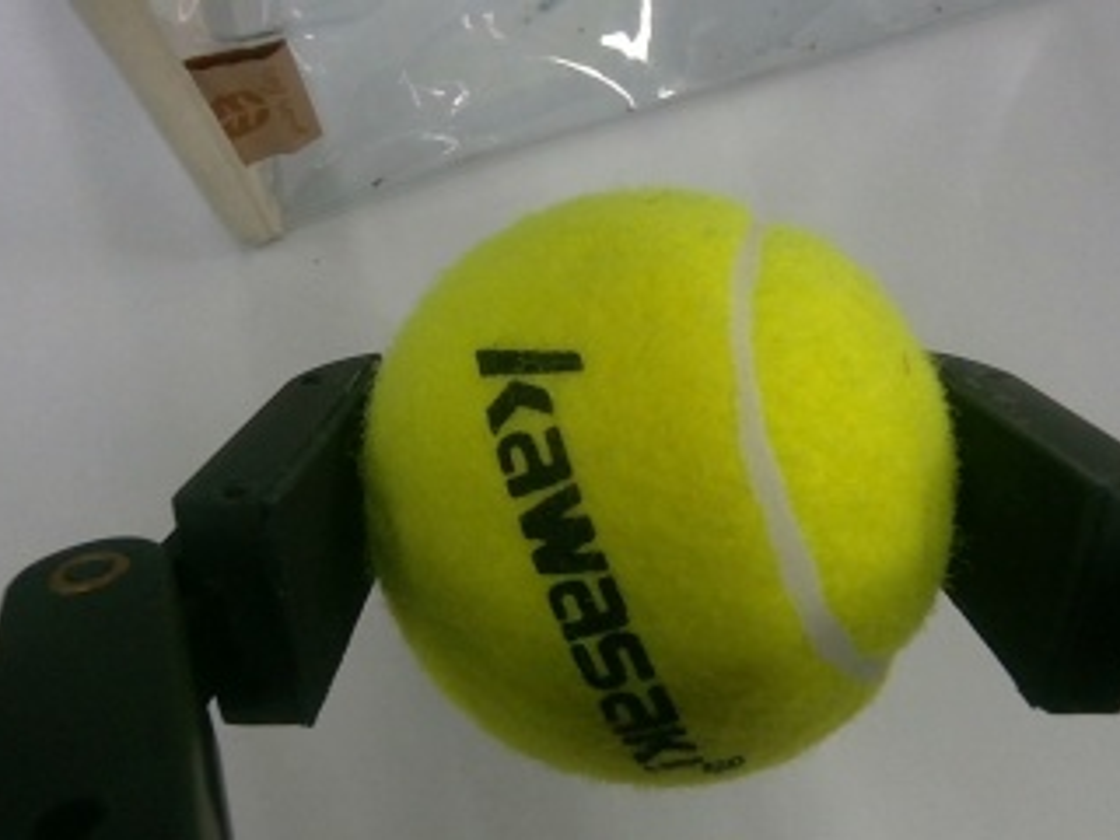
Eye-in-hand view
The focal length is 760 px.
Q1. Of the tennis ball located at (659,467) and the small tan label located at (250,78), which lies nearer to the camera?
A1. tennis ball

